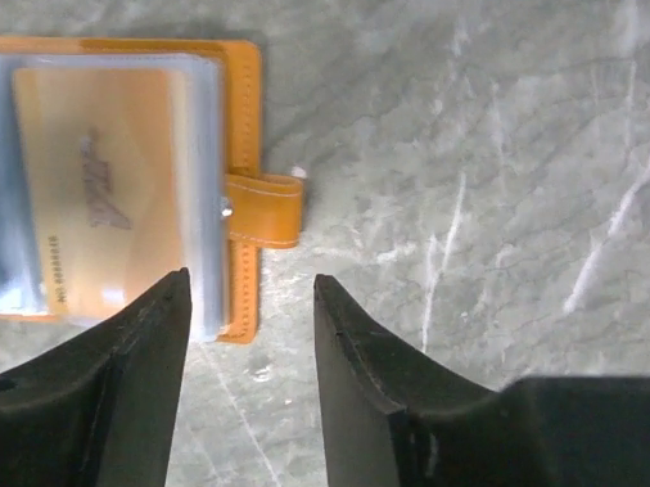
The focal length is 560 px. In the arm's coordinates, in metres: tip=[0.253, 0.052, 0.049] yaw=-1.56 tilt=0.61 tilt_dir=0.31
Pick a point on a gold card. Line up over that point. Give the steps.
Gold card: pixel (99, 115)
Going straight down, the gripper lands at: (274, 242)
Error right in the picture ≈ -0.055 m
Error up in the picture ≈ 0.041 m
Picture right, in the arm's axes = (cos(yaw), sin(yaw)) = (cos(-1.56), sin(-1.56)) = (0.011, -1.000)
Picture up, in the arm's axes = (-sin(yaw), cos(yaw)) = (1.000, 0.011)
Move = error right × picture right + error up × picture up = -0.055 × (0.011, -1.000) + 0.041 × (1.000, 0.011) = (0.040, 0.055) m
New position = tip + move = (0.253, 0.052) + (0.040, 0.055) = (0.293, 0.107) m
Length of the move = √(0.040² + 0.055²) = 0.068 m
Lined up before moving (within 0.02 m)? 0.068 ≥ 0.02, so no
